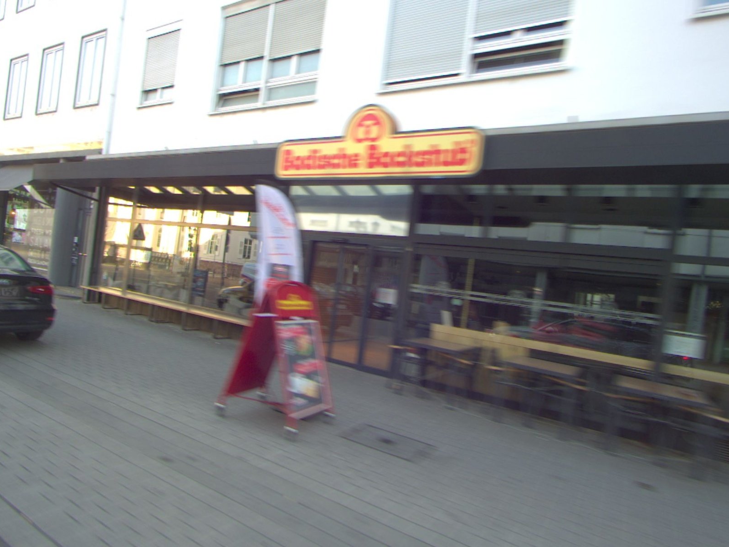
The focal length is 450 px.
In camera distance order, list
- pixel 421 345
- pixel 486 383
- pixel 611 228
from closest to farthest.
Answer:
pixel 421 345 < pixel 486 383 < pixel 611 228

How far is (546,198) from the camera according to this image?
722 cm

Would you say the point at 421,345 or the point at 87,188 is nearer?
the point at 421,345

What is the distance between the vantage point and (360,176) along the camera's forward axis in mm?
5812

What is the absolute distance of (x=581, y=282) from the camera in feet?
48.3

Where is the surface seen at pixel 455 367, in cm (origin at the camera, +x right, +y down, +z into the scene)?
(136, 135, 676)

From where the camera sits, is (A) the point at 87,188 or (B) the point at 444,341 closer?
(B) the point at 444,341

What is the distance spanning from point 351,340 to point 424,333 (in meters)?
4.12

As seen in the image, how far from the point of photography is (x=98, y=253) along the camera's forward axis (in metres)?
11.7

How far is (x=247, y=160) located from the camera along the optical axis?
6.90 metres

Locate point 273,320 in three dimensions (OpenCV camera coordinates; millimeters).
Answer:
(-1040, 513, 5081)

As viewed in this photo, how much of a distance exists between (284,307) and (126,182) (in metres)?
6.52

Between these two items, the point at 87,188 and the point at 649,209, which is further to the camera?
the point at 87,188

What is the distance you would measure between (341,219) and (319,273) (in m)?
2.05

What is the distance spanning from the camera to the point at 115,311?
424 inches

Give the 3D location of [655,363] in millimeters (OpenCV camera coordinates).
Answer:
(3504, 1046, 5519)

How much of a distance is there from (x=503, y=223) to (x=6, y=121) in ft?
53.9

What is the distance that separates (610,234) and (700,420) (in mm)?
5625

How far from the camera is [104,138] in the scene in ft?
38.3

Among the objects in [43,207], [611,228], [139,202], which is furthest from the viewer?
[43,207]

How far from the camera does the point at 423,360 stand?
688cm

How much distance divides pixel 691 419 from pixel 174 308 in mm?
9047

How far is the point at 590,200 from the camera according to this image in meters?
7.33
